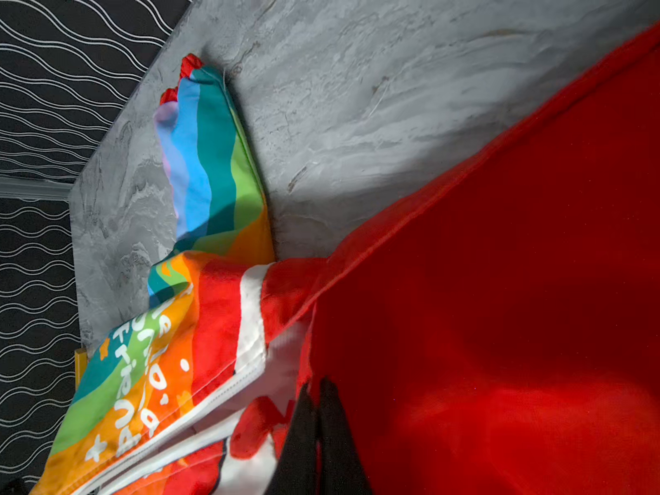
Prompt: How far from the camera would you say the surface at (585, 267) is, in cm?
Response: Roughly 11.0 centimetres from the viewpoint.

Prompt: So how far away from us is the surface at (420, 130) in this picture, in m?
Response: About 0.150 metres.

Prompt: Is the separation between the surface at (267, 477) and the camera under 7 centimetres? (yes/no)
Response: no

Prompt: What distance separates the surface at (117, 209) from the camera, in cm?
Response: It's roughly 42.7 centimetres from the lens.

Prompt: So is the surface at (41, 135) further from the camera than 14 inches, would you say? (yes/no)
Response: yes

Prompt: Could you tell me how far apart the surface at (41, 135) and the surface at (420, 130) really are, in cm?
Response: Around 68.3 centimetres.

